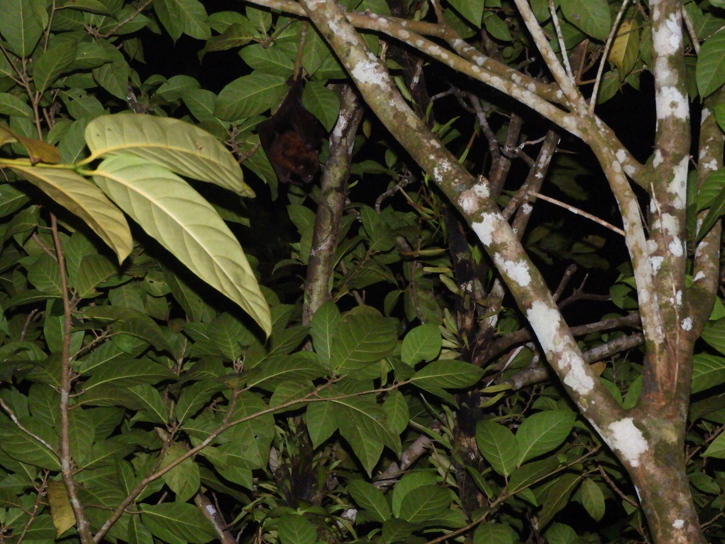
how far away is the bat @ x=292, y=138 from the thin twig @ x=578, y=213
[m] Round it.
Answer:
0.6
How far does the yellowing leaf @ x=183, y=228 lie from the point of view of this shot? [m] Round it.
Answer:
1.1
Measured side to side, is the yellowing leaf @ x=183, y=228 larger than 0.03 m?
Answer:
Yes.
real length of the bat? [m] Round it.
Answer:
0.2
